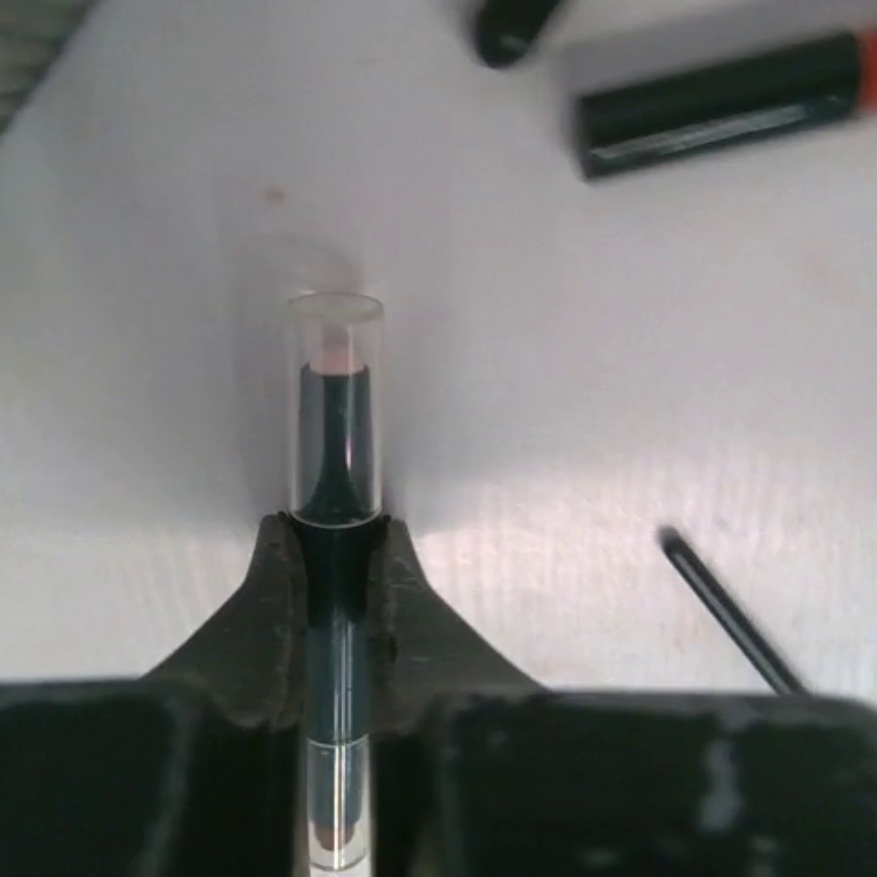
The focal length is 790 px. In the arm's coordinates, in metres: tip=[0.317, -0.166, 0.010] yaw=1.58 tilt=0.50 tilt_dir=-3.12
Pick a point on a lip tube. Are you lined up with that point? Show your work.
Lip tube: pixel (335, 318)
Going straight down, the gripper lands at: (344, 528)
Gap right in the picture ≈ -0.001 m
Gap up in the picture ≈ 0.042 m
Picture right, in the arm's axes = (cos(yaw), sin(yaw)) = (cos(1.58), sin(1.58)) = (-0.009, 1.000)
Picture up, in the arm's axes = (-sin(yaw), cos(yaw)) = (-1.000, -0.009)
Move = gap right × picture right + gap up × picture up = -0.001 × (-0.009, 1.000) + 0.042 × (-1.000, -0.009) = (-0.042, -0.001) m
New position = tip + move = (0.317, -0.166) + (-0.042, -0.001) = (0.275, -0.167) m
Distance to move = √((-0.042)² + (-0.001)²) = 0.042 m
Lined up (within 0.02 m)? 0.042 ≥ 0.02, so no
